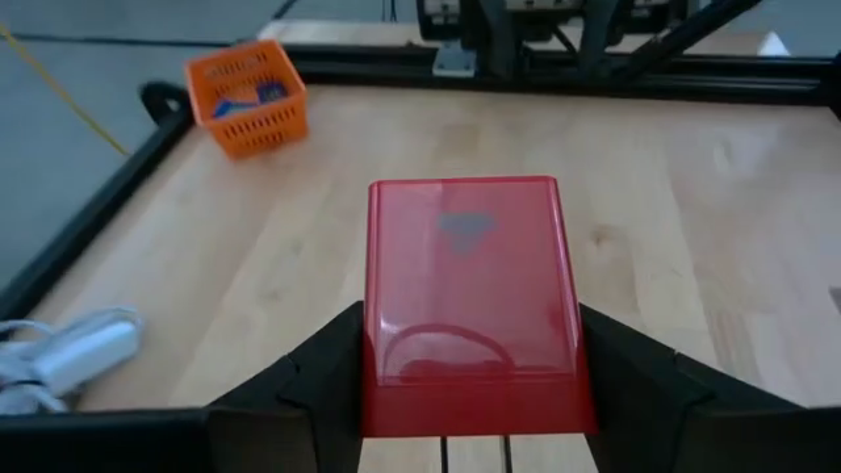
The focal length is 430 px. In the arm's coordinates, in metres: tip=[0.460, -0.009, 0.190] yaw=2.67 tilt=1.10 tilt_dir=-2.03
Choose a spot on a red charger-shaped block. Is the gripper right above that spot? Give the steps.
Red charger-shaped block: pixel (475, 360)
Going straight down, the gripper lands at: (463, 315)
Error right in the picture ≈ 0.000 m
Error up in the picture ≈ -0.022 m
Picture right, in the arm's axes = (cos(yaw), sin(yaw)) = (cos(2.67), sin(2.67)) = (-0.891, 0.454)
Picture up, in the arm's axes = (-sin(yaw), cos(yaw)) = (-0.454, -0.891)
Move = error right × picture right + error up × picture up = 0.000 × (-0.891, 0.454) + (-0.022) × (-0.454, -0.891) = (0.010, 0.020) m
Goal = tip + move = (0.460, -0.009) + (0.010, 0.020) = (0.470, 0.011) m
Length of the move = √(0.010² + 0.020²) = 0.022 m
Lined up (within 0.02 m)? 0.022 ≥ 0.02, so no
